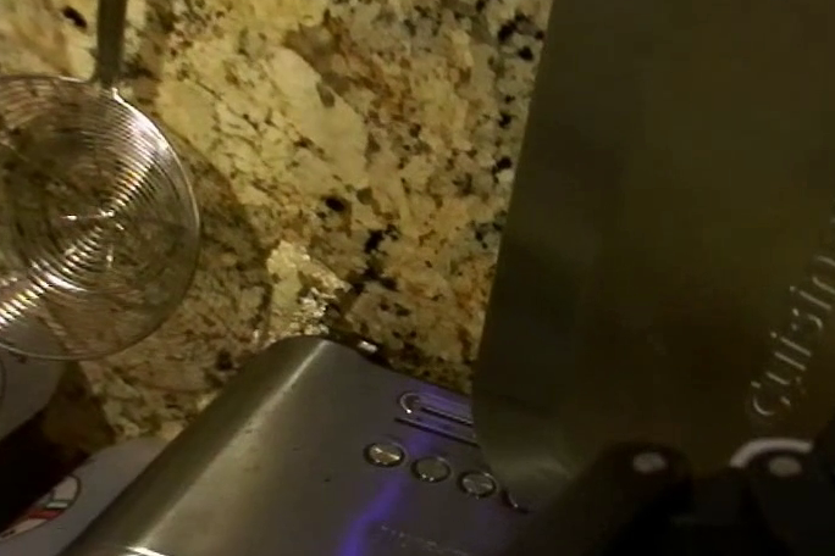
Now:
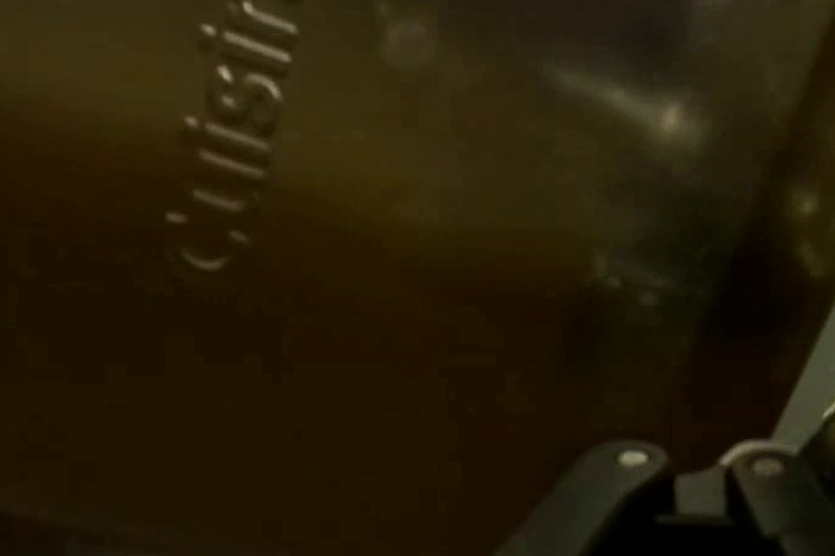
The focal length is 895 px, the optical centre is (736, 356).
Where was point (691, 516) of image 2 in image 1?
on the gripper
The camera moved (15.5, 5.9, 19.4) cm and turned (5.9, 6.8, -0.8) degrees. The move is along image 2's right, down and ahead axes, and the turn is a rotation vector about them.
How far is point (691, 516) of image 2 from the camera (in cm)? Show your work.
In image 1: it moves with the camera, so can't triangulate
Depth by eye: about 12.2 cm
